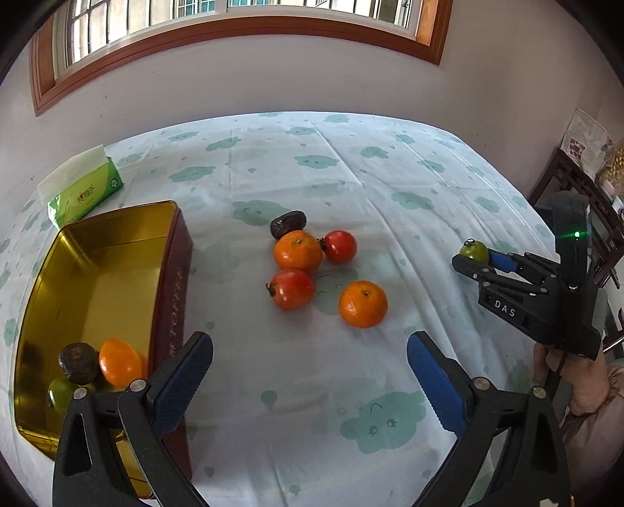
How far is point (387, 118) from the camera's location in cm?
53.3

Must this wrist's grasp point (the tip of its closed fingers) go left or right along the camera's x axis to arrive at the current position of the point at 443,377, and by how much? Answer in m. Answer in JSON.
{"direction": "right", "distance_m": 0.048}

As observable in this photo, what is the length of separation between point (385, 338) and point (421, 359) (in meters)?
0.096

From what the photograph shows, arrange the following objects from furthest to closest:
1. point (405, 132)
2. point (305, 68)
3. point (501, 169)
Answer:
1. point (501, 169)
2. point (305, 68)
3. point (405, 132)

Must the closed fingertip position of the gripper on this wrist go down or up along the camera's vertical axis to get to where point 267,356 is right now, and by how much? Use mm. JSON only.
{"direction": "down", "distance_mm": 33}

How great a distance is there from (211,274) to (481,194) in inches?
18.39

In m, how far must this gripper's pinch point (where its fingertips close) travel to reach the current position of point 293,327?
0.057

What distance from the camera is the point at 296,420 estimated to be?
140 millimetres

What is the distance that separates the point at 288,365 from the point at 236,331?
0.048m

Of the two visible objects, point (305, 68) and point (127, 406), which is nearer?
point (127, 406)

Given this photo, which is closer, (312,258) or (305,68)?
(312,258)

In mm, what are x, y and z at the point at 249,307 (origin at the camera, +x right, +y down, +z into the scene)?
(-50, 34, 191)

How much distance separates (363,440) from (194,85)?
869 mm

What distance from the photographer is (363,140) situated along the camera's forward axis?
420 mm

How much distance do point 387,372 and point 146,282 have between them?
22.9 centimetres

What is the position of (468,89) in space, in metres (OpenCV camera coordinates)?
(0.687, -0.761, 0.655)

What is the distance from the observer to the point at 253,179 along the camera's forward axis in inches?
11.84

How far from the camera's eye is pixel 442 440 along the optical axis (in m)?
0.129

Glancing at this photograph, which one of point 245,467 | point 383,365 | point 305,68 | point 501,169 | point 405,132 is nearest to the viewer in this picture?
point 245,467

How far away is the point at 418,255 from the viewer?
24.3 cm

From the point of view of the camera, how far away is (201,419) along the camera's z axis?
0.131 m

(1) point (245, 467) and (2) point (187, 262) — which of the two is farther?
(2) point (187, 262)

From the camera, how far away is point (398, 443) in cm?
13.1

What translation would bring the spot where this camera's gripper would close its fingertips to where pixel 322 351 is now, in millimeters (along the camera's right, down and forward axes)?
(10, 31, 43)

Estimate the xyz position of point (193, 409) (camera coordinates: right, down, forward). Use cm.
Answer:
(-8.4, 10.3, 13.4)

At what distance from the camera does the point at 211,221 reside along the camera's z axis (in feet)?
0.812

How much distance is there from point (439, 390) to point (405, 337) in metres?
0.119
